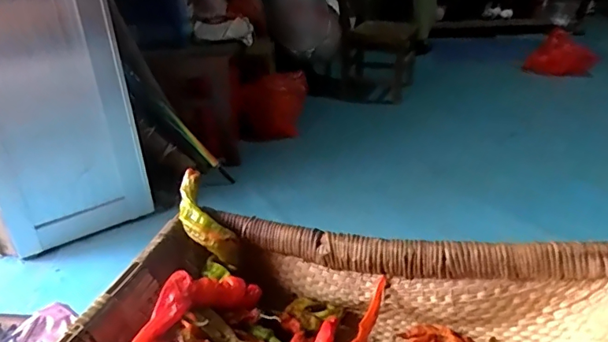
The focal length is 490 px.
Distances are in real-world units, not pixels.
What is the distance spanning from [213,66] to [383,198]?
826 mm

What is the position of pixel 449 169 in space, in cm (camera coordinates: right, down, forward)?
(65.2, -0.9, 218.2)

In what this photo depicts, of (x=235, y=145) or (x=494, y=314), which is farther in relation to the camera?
(x=235, y=145)

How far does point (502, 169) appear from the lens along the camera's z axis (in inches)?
83.02

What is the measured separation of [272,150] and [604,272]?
1588 mm

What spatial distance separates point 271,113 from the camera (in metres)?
1.96

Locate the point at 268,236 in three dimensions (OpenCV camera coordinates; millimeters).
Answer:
(-46, 83, 622)

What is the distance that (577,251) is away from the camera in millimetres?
515

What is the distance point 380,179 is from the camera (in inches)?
82.32

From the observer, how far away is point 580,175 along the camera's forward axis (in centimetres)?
193.9

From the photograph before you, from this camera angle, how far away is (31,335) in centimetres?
68.3

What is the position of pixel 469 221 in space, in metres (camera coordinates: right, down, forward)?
(0.622, 0.188, 1.827)

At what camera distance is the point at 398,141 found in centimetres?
239.5

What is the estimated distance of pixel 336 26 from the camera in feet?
7.61

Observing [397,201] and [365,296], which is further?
[397,201]

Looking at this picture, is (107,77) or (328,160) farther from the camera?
(328,160)

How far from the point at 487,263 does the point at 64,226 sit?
124.6 centimetres

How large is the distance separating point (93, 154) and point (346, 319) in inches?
39.45

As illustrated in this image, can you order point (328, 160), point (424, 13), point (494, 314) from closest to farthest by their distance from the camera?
point (494, 314) → point (328, 160) → point (424, 13)

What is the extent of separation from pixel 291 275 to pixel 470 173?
1658 mm

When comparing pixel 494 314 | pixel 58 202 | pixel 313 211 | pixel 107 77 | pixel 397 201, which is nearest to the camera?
pixel 494 314

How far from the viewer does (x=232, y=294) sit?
55.6cm

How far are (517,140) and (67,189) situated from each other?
1.87m
